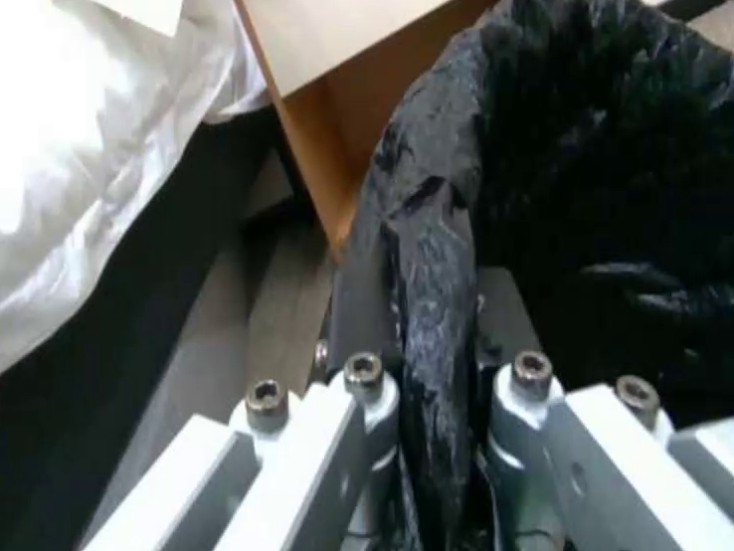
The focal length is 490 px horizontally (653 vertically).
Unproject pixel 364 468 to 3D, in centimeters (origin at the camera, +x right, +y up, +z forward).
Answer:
(0.0, -2.8, 9.4)

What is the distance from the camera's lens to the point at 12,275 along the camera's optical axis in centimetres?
31.8

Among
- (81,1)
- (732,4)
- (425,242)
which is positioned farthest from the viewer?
(732,4)

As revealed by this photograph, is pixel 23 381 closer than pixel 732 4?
Yes

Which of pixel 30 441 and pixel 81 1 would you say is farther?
pixel 81 1

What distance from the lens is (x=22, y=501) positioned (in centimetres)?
35.1

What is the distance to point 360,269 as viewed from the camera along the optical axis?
122 millimetres

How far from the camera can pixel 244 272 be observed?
1.042 m

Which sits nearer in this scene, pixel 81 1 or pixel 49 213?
pixel 49 213

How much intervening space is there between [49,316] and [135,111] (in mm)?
195

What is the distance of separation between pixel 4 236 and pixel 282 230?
0.880 m

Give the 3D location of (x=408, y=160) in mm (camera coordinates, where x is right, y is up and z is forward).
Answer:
(11, 23, 129)

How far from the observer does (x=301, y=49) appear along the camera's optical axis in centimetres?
73.6

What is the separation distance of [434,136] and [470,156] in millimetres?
11

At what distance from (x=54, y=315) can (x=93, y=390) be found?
0.304 feet

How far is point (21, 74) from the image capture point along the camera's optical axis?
359 millimetres

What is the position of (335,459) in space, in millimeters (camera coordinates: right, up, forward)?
(-5, -23, 81)

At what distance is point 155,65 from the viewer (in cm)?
50.9

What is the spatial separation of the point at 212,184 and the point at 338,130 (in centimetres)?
40.7

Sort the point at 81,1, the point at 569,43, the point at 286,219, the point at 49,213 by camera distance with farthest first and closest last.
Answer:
1. the point at 286,219
2. the point at 81,1
3. the point at 49,213
4. the point at 569,43

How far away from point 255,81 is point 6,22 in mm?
472

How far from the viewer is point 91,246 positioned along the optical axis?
40.5 centimetres

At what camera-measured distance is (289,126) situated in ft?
2.583
